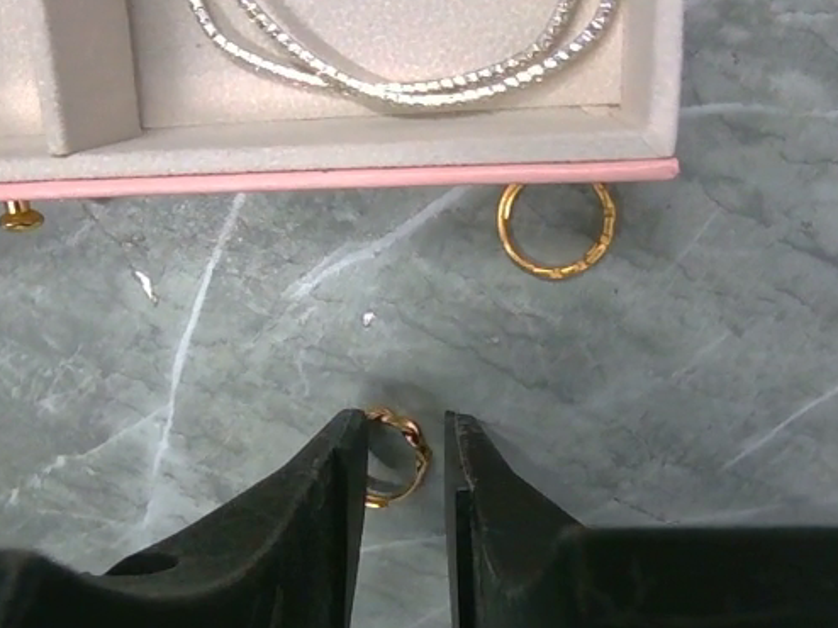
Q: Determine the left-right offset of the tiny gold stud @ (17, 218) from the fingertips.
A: Something like 0.066 m left.
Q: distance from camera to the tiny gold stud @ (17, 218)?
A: Roughly 0.127 m.
